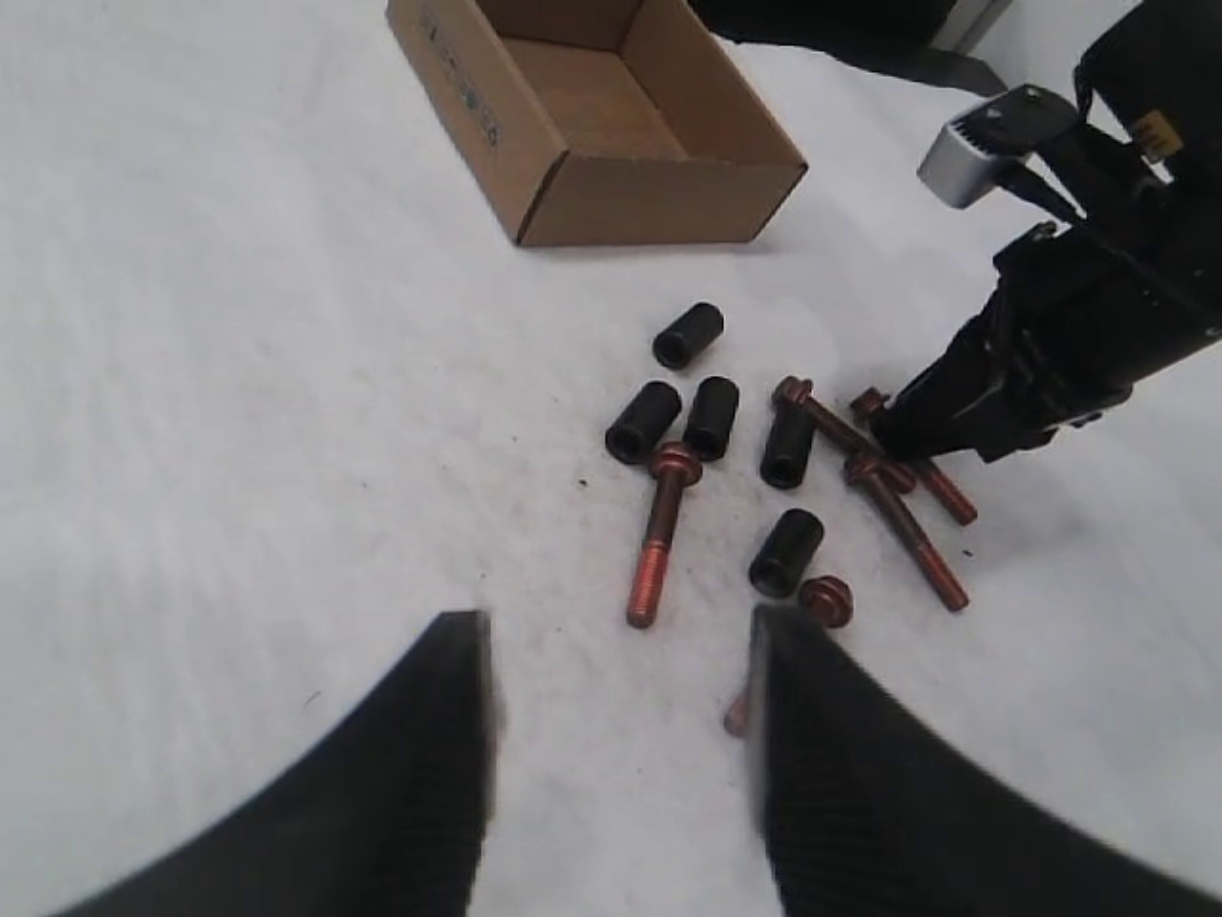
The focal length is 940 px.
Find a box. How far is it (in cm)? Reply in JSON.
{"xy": [659, 201], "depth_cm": 41.0}
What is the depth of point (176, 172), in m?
0.326
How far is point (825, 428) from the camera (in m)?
0.398
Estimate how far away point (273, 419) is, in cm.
28.4
